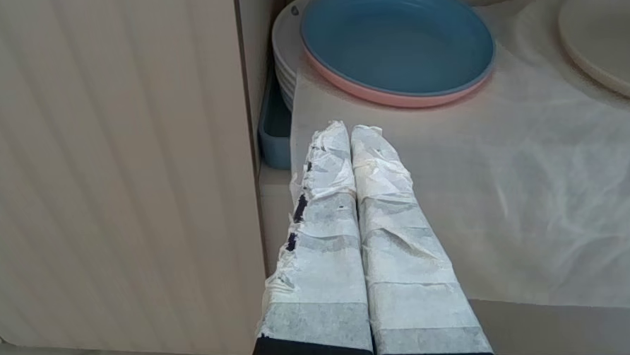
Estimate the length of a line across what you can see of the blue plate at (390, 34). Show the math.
Real span ≈ 18.8 cm
Edge pixels: (304, 13), (492, 60)
Apparent span = √((492 − 304)² + (60 − 13)²) = 194 px
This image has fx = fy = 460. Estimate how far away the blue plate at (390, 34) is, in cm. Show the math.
Distance from the camera = focal length × real span / apparent span = 460 × 18.8 / 194 = 44.6 cm
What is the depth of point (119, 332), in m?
0.611
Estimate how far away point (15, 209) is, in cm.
42.9
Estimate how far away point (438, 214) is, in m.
0.426
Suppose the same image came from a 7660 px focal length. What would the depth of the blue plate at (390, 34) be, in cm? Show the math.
Distance from the camera = focal length × real span / apparent span = 7660 × 18.8 / 194 = 742.3 cm
